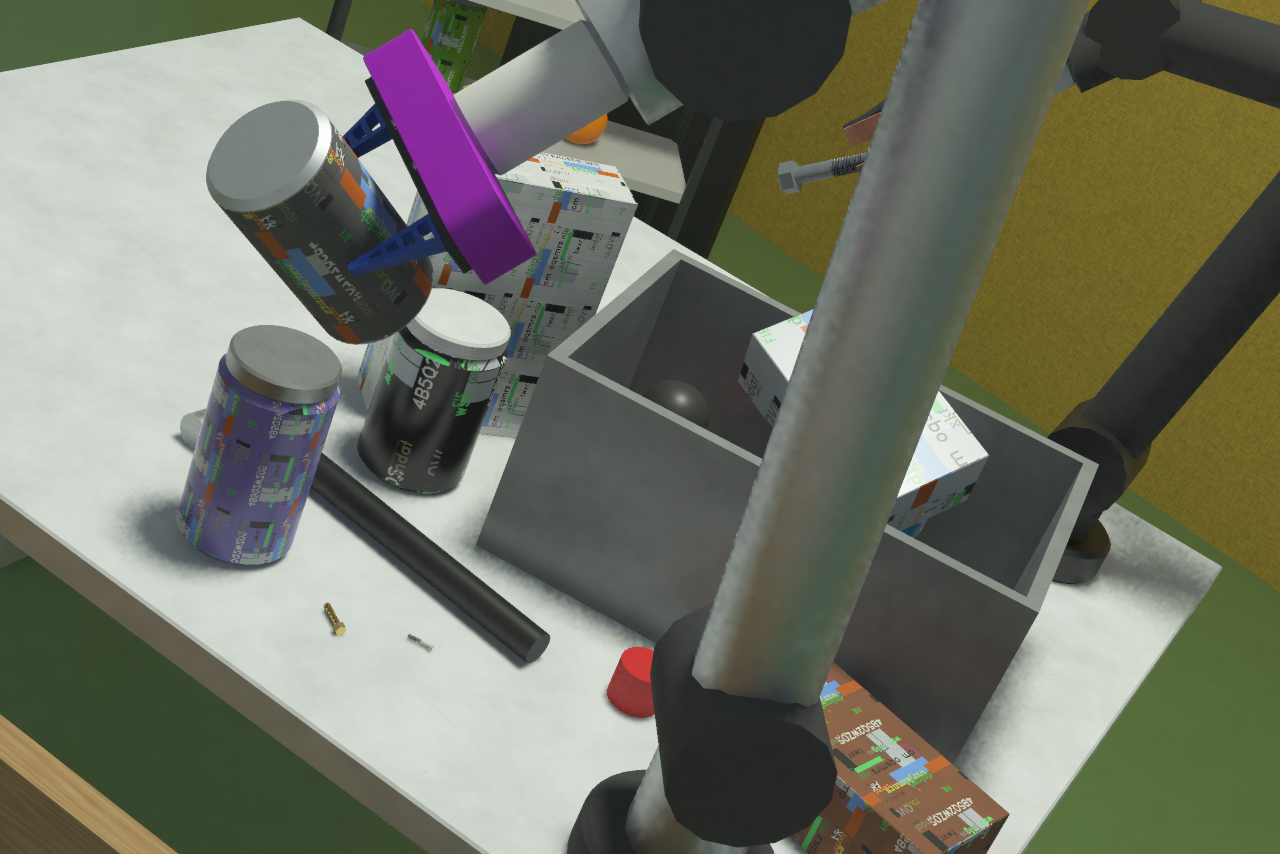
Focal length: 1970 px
farther target (the bolt located at (815, 171), the can located at (316, 219)) ... The bolt
the cap located at (633, 683) range from camera ... 1.34 meters
depth to point (1089, 551) ... 1.71 meters
how much farther point (1236, 38) is than point (229, 501) ... 0.26 meters
point (1017, 477) depth value ... 1.55 meters
range to point (164, 382) ... 1.50 meters
point (576, 169) camera distance ... 1.52 meters
point (614, 544) distance from lens ... 1.41 meters
